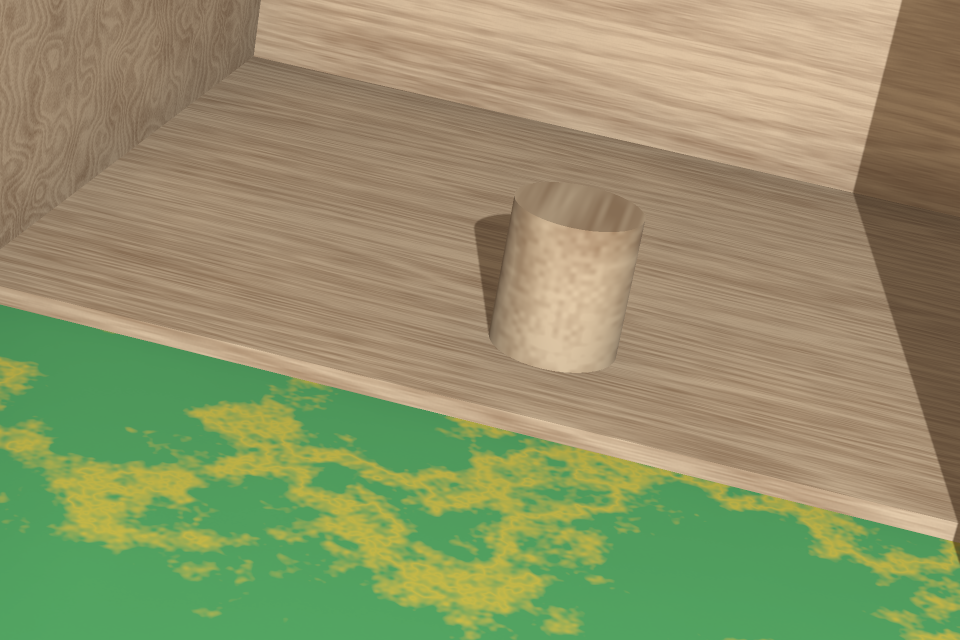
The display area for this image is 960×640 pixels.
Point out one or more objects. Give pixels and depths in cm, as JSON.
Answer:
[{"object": "cylinder", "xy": [566, 276], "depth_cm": 62.5}]

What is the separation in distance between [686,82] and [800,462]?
283 millimetres

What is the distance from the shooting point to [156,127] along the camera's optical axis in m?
0.779

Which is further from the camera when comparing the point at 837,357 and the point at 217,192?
the point at 217,192

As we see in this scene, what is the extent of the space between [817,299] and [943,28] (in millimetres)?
156

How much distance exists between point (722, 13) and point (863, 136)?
3.04 inches

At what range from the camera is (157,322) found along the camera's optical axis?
621 mm

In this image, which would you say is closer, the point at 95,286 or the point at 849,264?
the point at 95,286

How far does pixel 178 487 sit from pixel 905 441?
0.754ft

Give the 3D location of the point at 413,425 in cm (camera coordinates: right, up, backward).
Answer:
(-1.9, -3.1, -59.9)

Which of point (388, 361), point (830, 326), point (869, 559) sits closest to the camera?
point (869, 559)

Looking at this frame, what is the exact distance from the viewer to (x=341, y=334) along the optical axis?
63.5 cm

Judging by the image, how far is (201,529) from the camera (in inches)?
20.65

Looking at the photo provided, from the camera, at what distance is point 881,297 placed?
745 mm

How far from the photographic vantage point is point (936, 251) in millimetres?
803

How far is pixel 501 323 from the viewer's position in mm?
642

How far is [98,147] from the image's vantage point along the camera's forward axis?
2.361 ft

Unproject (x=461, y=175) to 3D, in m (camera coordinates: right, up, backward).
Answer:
(-0.007, 0.056, -0.791)
